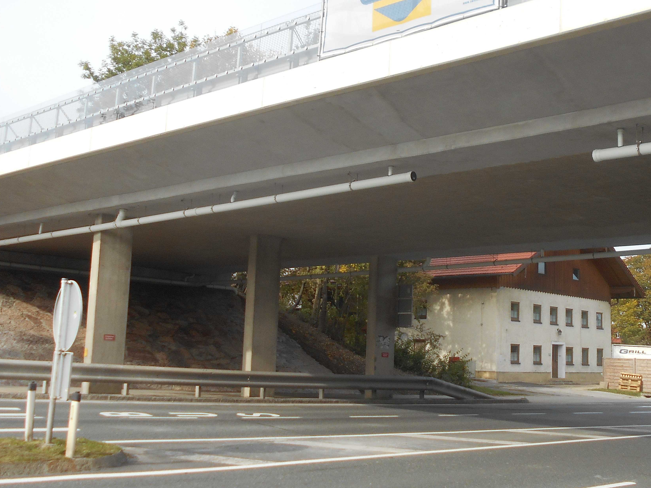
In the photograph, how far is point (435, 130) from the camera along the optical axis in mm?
12608

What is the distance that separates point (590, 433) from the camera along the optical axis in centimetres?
1481

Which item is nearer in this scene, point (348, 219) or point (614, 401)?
point (348, 219)

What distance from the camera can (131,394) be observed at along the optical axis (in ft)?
63.7

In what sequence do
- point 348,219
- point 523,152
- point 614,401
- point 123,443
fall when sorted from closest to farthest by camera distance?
point 123,443 < point 523,152 < point 348,219 < point 614,401

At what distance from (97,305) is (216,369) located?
4.12 metres

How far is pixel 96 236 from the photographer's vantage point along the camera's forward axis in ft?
70.7

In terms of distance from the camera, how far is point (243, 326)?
35675 mm

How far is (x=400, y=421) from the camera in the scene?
16.0 metres

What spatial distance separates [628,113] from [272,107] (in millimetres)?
6209

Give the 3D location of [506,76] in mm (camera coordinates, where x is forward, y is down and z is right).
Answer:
(10646, -2572, 2776)

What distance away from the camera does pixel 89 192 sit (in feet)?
66.7

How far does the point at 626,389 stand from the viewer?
119 feet

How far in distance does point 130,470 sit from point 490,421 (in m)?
11.1

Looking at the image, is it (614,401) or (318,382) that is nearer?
(318,382)

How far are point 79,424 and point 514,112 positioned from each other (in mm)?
9160

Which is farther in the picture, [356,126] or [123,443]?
[356,126]

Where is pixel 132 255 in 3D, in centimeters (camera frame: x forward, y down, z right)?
(3040, 48, -809)

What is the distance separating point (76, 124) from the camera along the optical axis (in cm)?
1820

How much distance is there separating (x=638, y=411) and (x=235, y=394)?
13608 millimetres

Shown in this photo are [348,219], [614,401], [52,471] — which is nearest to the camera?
[52,471]

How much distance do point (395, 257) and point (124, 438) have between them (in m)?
17.4

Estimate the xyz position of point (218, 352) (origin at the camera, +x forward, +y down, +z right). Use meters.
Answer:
(31.16, 4.74, -4.64)
